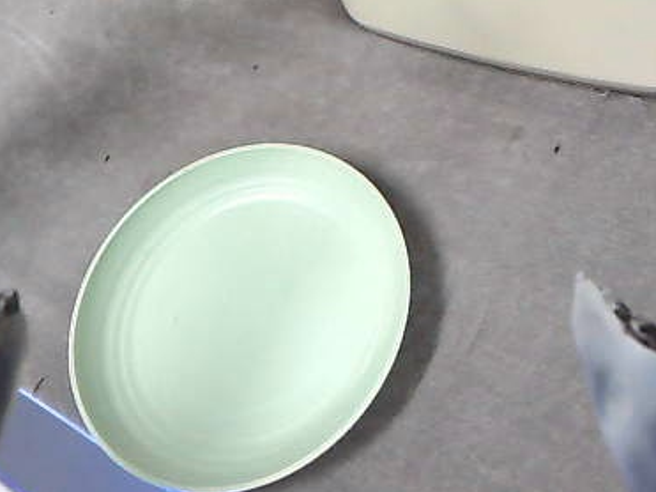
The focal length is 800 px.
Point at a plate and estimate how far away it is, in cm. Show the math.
Location: (239, 314)
Endpoints: (108, 451), (374, 185)
Apparent span = √((374 − 108)² + (451 − 185)²) = 376 px
Real span ≈ 19.6 cm
Distance = focal length × real span / apparent span = 800 × 19.6 / 376 = 41.7 cm
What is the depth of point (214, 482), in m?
0.387
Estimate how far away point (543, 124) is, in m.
0.454
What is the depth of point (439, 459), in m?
0.378
